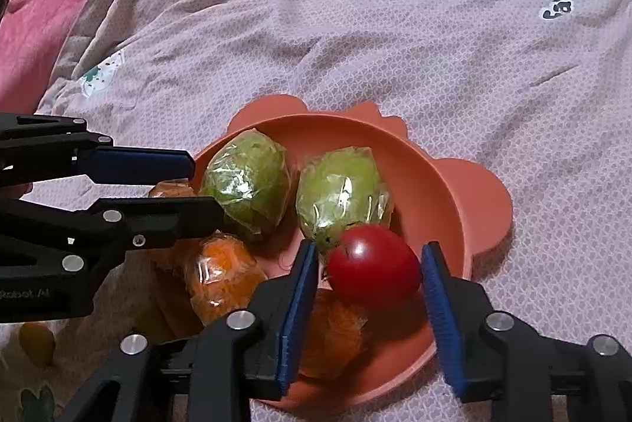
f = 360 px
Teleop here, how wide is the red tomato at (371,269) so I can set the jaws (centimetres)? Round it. Roughly 3 centimetres.
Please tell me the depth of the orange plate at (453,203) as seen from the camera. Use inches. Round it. Roughly 6 inches.
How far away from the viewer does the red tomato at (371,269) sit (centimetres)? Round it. Roughly 11 centimetres.
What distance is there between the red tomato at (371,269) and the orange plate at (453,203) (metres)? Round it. Roughly 0.05 metres.
